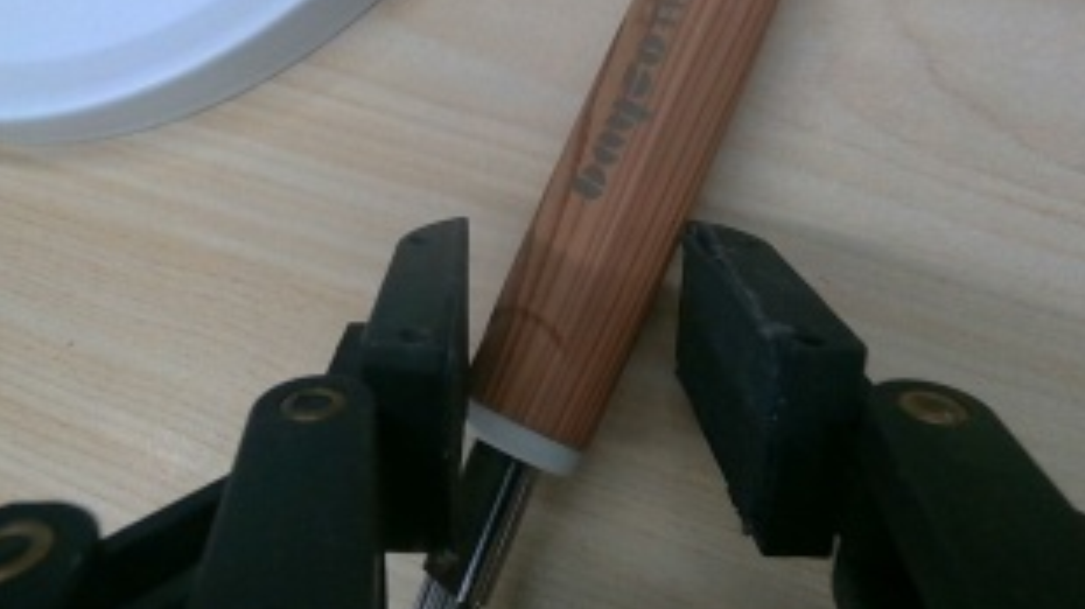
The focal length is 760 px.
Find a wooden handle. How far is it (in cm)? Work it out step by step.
Position in the image: (673, 75)
Opposite edges: (588, 98), (710, 150)
Apparent size = sqrt((710 - 588)^2 + (150 - 98)^2) = 133 px
Physical size: about 1.7 cm
Depth = focal length * physical size / apparent size = 760 * 1.7 / 133 = 9.7 cm
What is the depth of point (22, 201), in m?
0.153
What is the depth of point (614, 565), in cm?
11.5
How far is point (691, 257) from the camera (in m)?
0.090
